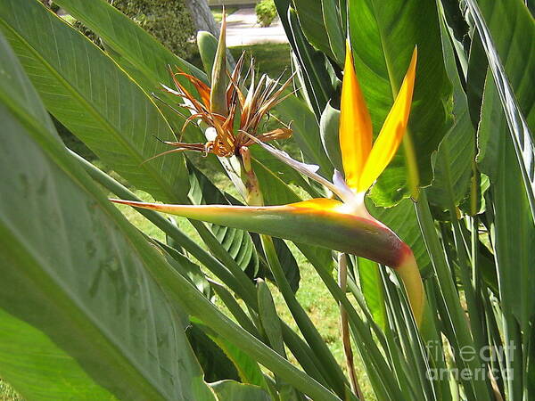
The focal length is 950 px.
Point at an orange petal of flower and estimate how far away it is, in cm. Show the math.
Pixel: (354, 125)
Opposite edges: (347, 41), (356, 187)
Apparent size = √((356 − 347)² + (187 − 41)²) = 146 px
Real size ≈ 8.8 cm
Depth = focal length × real size ÷ apparent size = 950 × 8.8 ÷ 146 = 57.3 cm
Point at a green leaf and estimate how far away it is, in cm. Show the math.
Pixel: (508, 209)
Opposite edges: (489, 74), (524, 327)
Apparent size = √((524 − 489)² + (327 − 74)²) = 255 px
Real size ≈ 21.4 cm
Depth = focal length × real size ÷ apparent size = 950 × 21.4 ÷ 255 = 79.7 cm
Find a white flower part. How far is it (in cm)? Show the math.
Pixel: (296, 164)
Opposite edges: (243, 132), (339, 194)
Apparent size = √((339 − 243)² + (194 − 132)²) = 114 px
Real size ≈ 6.9 cm
Depth = focal length × real size ÷ apparent size = 950 × 6.9 ÷ 114 = 57.5 cm
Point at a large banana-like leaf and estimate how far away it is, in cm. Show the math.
Pixel: (454, 142)
Opposite edges: (441, 19), (450, 208)
Apparent size = √((450 − 441)² + (208 − 19)²) = 189 px
Real size ≈ 16.6 cm
Depth = focal length × real size ÷ apparent size = 950 × 16.6 ÷ 189 = 83.4 cm
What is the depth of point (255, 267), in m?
0.989
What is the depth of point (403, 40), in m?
0.707
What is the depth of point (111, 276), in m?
0.450
